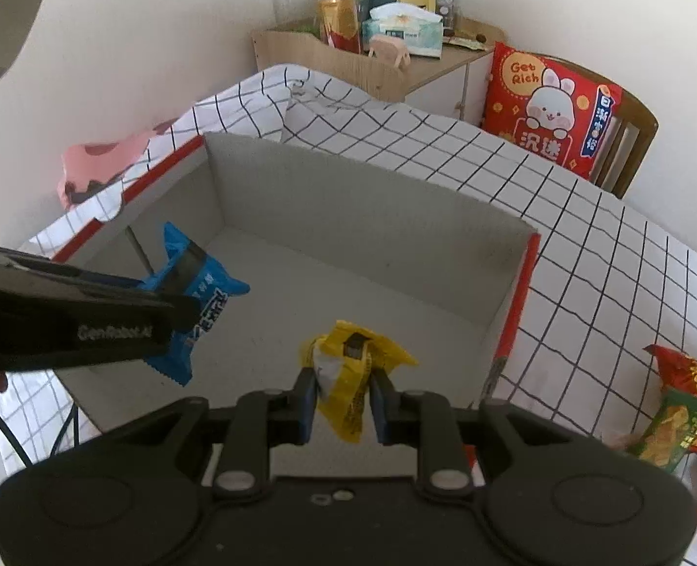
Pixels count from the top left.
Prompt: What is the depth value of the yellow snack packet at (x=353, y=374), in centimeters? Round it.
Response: 13 cm

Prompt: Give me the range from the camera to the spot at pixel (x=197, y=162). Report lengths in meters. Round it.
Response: 0.28 m

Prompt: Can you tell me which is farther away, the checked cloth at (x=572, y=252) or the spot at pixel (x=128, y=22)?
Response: the spot at pixel (x=128, y=22)

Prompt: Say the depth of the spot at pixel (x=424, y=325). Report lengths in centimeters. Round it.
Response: 28 cm

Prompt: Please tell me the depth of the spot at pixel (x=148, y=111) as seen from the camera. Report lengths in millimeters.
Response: 515 mm

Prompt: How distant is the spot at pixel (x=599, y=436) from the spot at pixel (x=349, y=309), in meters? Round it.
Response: 0.23 m

